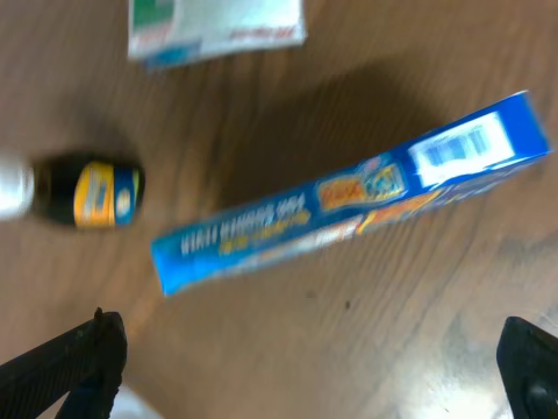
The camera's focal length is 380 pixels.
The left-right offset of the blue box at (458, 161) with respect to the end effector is 5.5 cm right.
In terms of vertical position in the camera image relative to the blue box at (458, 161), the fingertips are further down.
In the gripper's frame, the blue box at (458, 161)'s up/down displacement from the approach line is 2.8 cm up.
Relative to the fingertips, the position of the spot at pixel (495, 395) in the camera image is lower.
